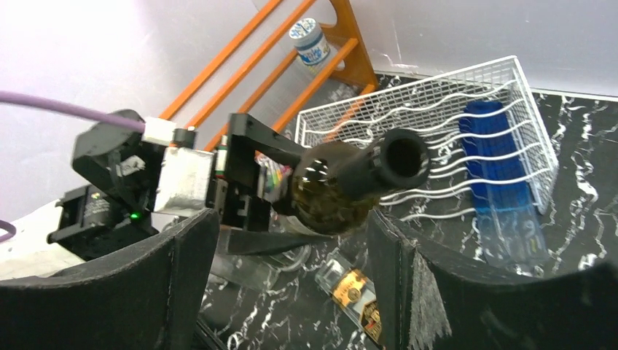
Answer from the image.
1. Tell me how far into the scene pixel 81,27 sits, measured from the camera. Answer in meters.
approx. 0.61 meters
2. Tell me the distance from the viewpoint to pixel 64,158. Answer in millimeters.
approx. 660 millimeters
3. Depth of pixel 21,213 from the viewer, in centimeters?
approx. 63 centimeters
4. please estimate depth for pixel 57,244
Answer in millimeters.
approx. 298 millimeters
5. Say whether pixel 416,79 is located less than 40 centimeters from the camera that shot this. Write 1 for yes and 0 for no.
0
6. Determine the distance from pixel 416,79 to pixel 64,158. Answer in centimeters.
approx. 79 centimeters
